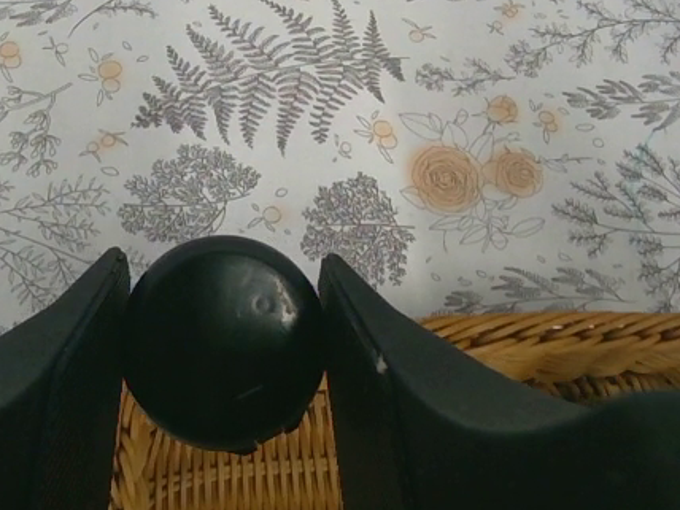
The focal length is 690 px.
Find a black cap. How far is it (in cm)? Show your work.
Location: (224, 340)
Opposite edges: (223, 235), (223, 450)
Span in the image = 450 - 235 = 215 px
Real span ~ 4.1 cm
Depth = focal length * real span / span in the image = 690 * 4.1 / 215 = 13.2 cm
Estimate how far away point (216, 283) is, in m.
0.133
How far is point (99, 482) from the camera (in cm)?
10.4
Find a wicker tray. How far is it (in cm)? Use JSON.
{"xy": [595, 340], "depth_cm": 28.5}
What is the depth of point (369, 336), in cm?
9.9
